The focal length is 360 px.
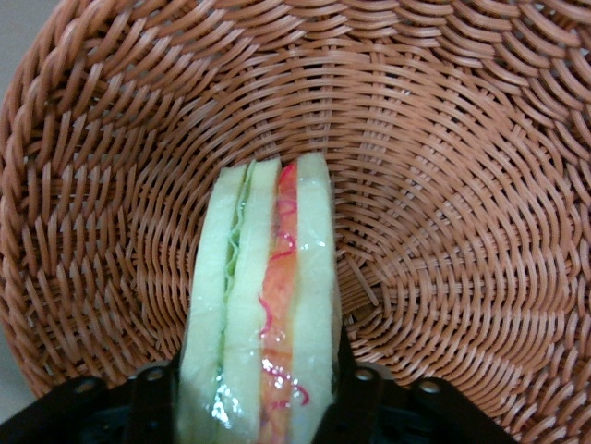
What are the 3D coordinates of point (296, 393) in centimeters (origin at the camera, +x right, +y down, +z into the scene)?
(0.0, 4.7, 10.1)

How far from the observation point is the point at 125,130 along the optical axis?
155 millimetres

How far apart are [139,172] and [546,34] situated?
0.566 ft

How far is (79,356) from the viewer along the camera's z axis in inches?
6.91

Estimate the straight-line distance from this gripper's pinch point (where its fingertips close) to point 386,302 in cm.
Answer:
5.8

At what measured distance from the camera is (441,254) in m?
0.163

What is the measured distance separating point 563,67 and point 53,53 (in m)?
0.173

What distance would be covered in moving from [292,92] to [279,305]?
9.1cm

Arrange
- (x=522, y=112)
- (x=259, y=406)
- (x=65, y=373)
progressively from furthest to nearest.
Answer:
(x=65, y=373) > (x=522, y=112) > (x=259, y=406)

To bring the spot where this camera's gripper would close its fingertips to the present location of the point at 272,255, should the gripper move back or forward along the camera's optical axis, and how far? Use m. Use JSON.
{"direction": "back", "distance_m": 0.045}

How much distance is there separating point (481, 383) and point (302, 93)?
0.167 m

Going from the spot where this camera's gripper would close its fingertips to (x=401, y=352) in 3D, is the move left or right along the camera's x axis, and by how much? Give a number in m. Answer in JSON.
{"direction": "right", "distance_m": 0.064}

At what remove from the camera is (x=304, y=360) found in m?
0.105

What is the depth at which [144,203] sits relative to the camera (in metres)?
0.177

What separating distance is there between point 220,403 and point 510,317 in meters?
0.140

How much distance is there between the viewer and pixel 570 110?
0.430 ft

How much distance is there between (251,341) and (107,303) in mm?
117

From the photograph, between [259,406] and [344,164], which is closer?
[259,406]

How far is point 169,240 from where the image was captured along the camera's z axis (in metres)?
0.181

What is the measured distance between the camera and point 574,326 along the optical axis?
0.164 metres

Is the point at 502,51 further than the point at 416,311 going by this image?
No

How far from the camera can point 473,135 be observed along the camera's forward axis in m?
0.148

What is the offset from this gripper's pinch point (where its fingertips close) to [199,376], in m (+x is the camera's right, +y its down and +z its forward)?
(-0.017, -0.008, -0.057)

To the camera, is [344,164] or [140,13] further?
[344,164]

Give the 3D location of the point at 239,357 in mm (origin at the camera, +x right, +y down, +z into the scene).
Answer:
(-17, 38, 105)

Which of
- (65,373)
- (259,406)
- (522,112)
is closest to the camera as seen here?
(259,406)

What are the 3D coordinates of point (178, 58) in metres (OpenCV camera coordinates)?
(-0.047, -0.066, 0.140)
